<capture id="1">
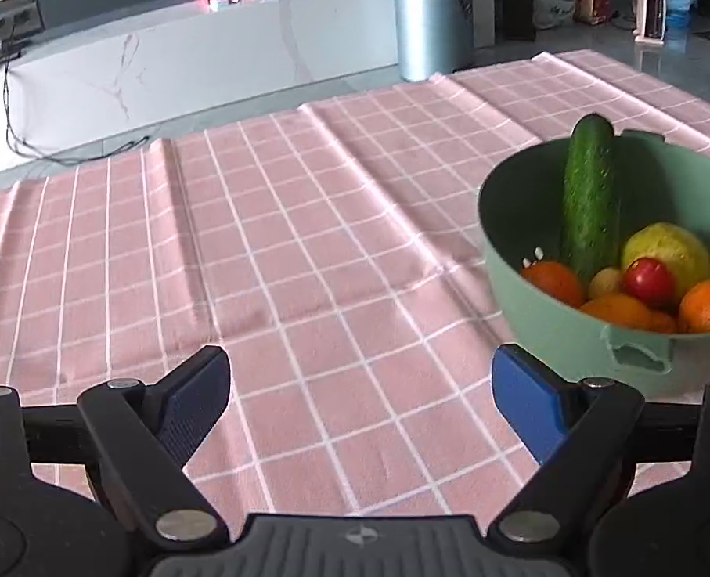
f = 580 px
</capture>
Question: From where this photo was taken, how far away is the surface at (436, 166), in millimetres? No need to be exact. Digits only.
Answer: 515

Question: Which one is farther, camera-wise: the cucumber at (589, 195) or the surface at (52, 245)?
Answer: surface at (52, 245)

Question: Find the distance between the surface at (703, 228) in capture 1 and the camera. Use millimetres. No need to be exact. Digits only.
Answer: 350

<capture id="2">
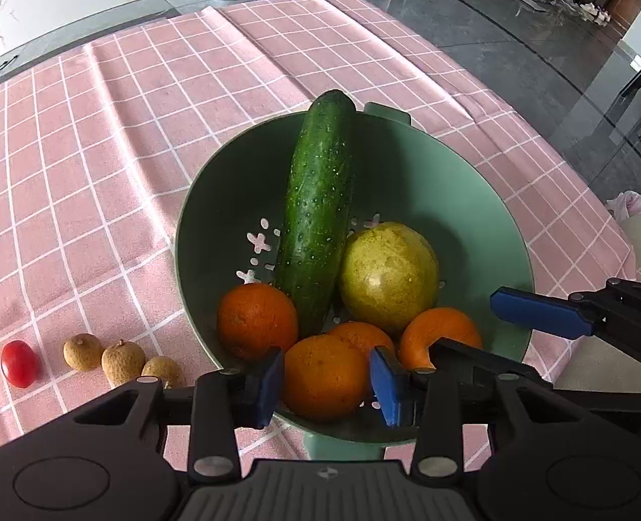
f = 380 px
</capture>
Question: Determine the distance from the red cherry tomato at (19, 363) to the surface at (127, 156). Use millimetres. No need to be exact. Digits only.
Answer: 187

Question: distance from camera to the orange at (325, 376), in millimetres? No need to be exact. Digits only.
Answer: 166

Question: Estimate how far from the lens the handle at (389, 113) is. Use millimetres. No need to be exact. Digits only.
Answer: 239

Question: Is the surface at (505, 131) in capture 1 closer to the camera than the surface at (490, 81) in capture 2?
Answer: yes

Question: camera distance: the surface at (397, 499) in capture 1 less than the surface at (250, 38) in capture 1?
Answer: yes

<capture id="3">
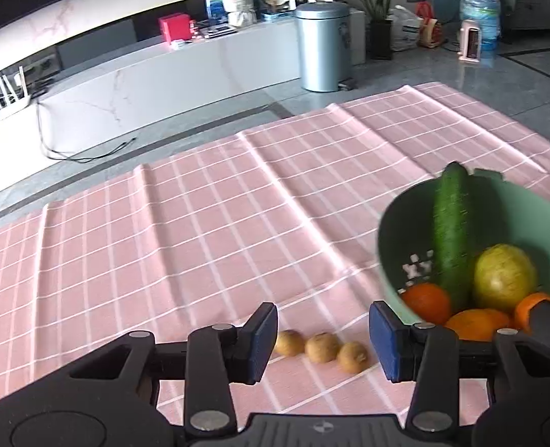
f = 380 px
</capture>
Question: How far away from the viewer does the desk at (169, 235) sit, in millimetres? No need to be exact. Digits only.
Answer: 446

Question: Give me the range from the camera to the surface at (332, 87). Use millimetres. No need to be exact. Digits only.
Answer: 1650

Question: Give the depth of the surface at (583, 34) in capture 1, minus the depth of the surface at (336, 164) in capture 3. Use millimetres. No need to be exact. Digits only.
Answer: 1533

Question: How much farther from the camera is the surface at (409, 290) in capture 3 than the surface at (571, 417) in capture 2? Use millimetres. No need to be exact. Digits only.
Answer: 210

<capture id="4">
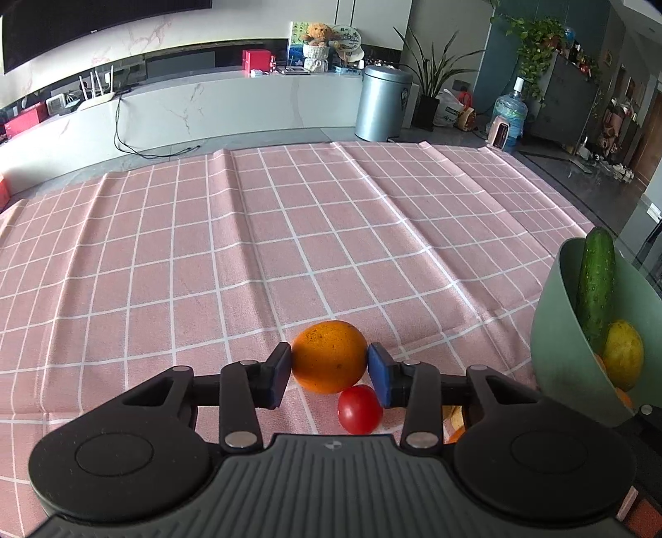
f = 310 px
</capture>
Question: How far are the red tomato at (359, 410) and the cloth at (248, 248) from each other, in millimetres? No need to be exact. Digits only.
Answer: 167

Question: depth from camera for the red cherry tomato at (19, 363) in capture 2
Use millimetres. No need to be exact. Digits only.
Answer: 173

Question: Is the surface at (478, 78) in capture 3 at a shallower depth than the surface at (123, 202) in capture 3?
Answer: no

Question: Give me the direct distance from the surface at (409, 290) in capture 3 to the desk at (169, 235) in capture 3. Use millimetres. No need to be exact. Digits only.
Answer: 289

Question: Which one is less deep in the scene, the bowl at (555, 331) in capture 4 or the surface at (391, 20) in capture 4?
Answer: bowl at (555, 331) in capture 4

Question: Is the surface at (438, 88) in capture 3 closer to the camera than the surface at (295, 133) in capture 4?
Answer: yes

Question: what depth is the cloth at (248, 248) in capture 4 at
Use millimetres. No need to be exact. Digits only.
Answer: 261

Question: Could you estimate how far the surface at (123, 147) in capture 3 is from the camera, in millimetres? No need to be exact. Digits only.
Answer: 1539

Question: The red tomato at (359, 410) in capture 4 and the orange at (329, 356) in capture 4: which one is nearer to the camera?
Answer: orange

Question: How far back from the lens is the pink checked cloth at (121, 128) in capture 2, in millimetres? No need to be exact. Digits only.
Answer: 294

